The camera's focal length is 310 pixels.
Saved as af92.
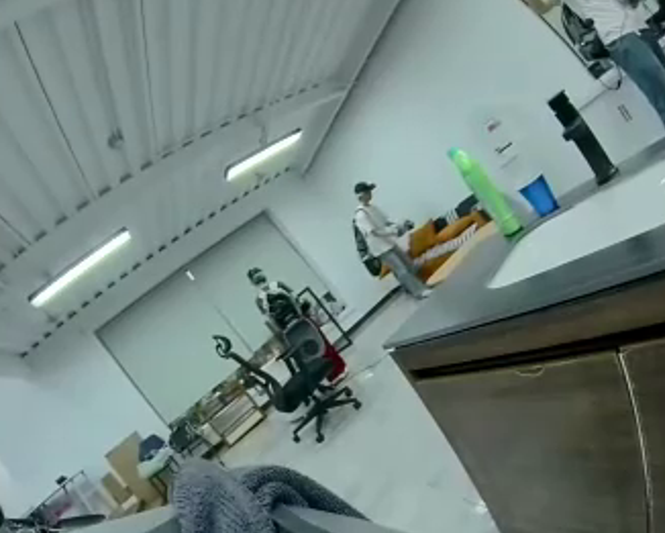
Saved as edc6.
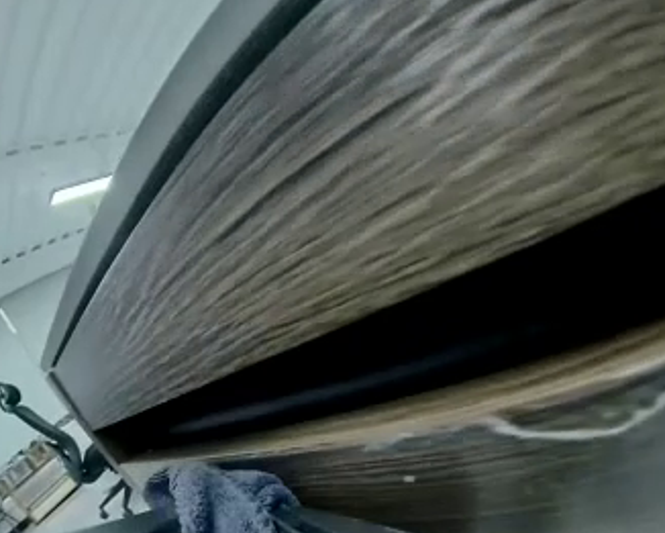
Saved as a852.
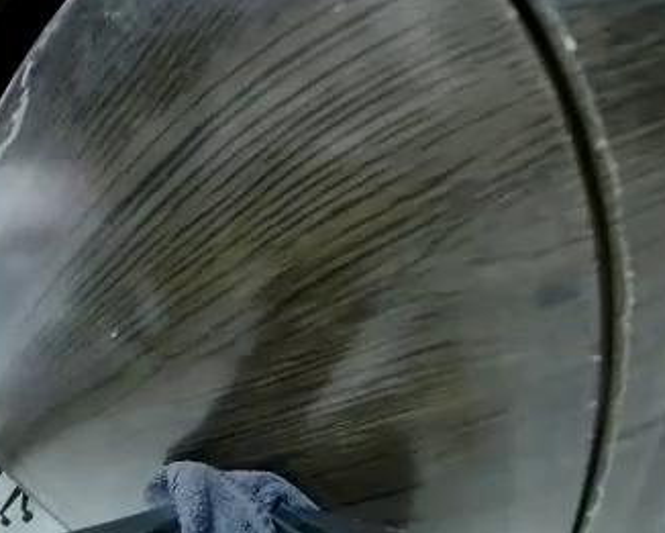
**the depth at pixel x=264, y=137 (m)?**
Around 0.07 meters

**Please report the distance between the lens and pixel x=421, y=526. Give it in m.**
Around 0.11 meters

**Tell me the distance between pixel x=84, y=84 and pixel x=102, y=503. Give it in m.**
Around 0.21 meters

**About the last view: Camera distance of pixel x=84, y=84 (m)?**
Around 0.07 meters

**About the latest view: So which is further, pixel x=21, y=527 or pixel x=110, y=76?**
Pixel x=21, y=527

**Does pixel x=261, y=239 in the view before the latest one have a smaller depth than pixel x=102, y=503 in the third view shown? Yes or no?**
Yes

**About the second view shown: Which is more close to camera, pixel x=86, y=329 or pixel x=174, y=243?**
Pixel x=174, y=243

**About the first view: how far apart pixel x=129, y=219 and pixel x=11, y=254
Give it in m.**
Around 1.38 meters

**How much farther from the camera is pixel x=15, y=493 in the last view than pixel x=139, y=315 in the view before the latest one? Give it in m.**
0.79 meters

